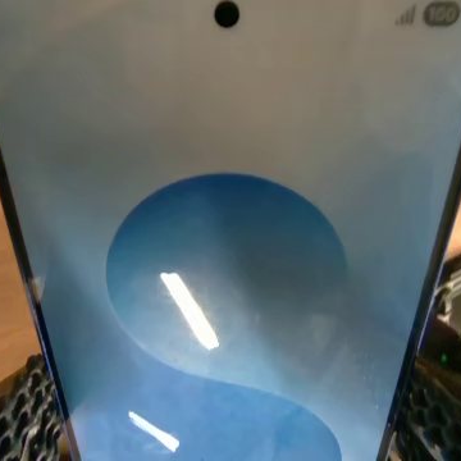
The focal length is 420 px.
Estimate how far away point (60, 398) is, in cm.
8.8
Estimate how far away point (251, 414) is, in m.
0.090
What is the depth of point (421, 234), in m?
0.070
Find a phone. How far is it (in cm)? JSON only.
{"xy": [232, 138], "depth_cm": 6.4}
